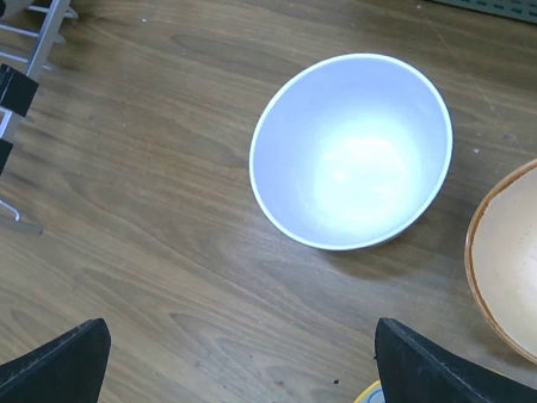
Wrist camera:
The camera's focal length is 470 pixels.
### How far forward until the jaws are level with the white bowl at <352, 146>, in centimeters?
Close to 18.7 cm.

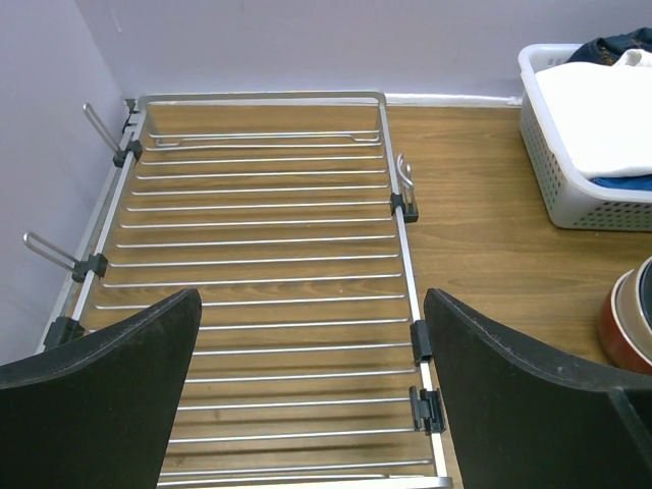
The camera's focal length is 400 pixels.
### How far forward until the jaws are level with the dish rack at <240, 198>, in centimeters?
Close to 29.4 cm.

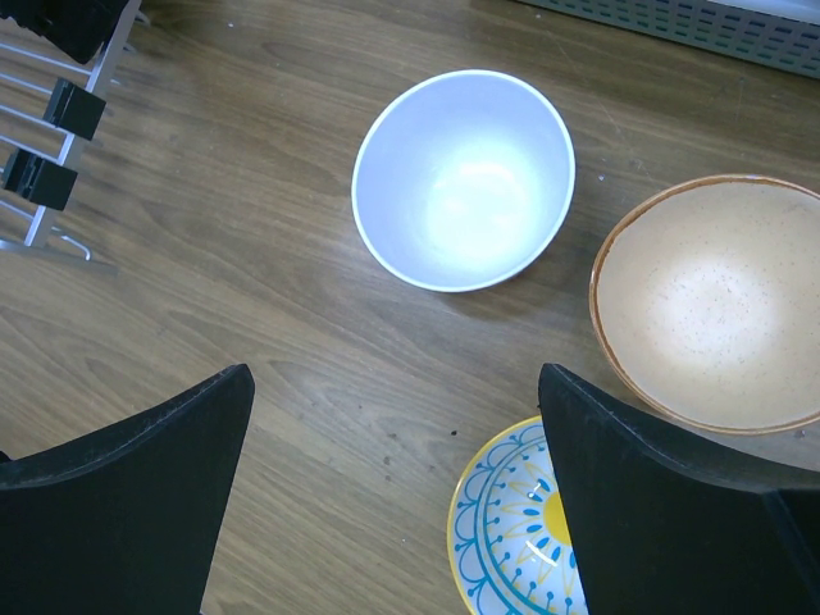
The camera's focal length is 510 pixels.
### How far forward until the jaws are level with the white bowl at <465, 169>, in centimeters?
Close to 18.3 cm.

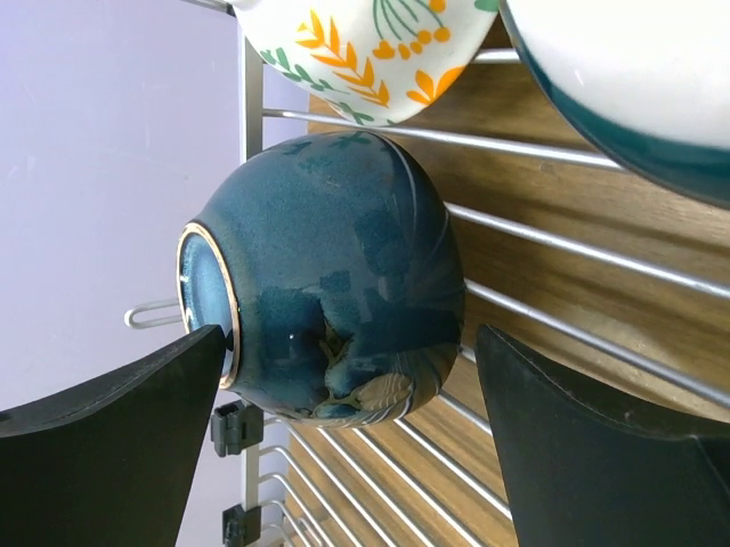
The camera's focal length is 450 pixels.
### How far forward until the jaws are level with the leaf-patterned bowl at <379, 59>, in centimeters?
Close to 5.4 cm.

